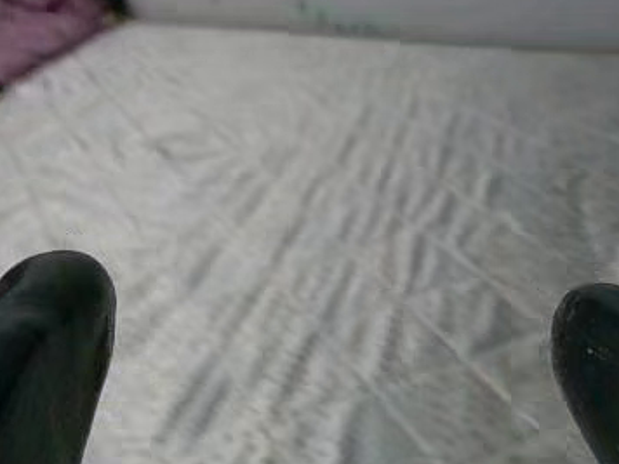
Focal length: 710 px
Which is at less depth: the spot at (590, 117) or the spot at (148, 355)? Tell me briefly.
That's the spot at (148, 355).

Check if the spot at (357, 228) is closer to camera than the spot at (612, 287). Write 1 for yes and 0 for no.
0

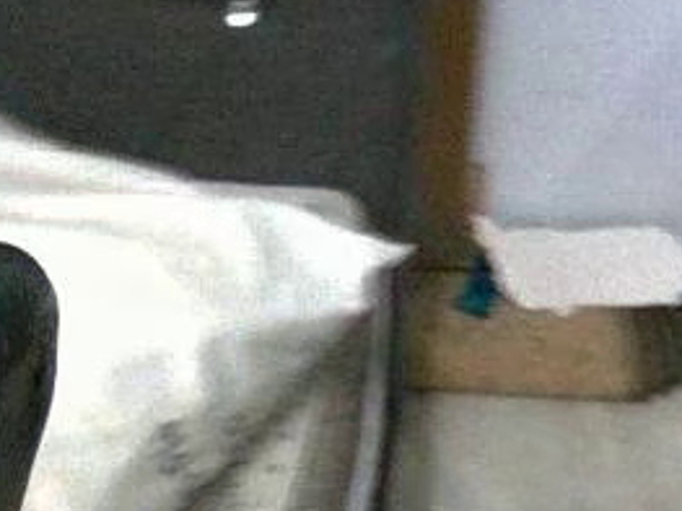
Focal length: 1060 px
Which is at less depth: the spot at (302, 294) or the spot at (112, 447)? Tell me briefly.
That's the spot at (112, 447).

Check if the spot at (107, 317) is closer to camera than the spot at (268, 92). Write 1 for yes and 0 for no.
1

